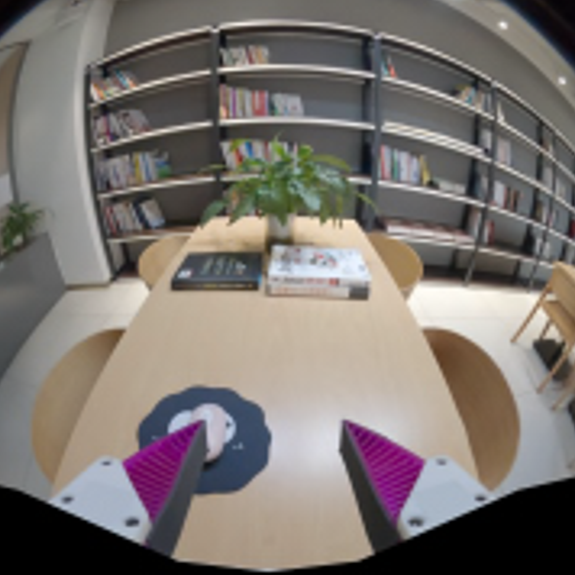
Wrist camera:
**Question:** Ranking the spot at pixel (46, 363) and the spot at pixel (266, 79) by distance from the camera, which comes out farther?
**Answer:** For the spot at pixel (46, 363) versus the spot at pixel (266, 79), the deeper object is the spot at pixel (266, 79).

**Question:** What's the camera's distance to the spot at pixel (463, 308)?
**Answer:** In this image, the depth of the spot at pixel (463, 308) is roughly 2.06 m.

**Question:** How far is the spot at pixel (114, 369) from me, looking through this camera?
**Answer:** The picture puts the spot at pixel (114, 369) at a depth of 0.48 m.

**Question:** Estimate the true distance between the spot at pixel (79, 311) and the spot at pixel (266, 79).
**Answer:** The segment joining the spot at pixel (79, 311) and the spot at pixel (266, 79) has a length of 2.46 m.

**Question:** What's the z-distance of the spot at pixel (79, 311) from the camera?
**Answer:** In this image, the depth of the spot at pixel (79, 311) is roughly 1.96 m.

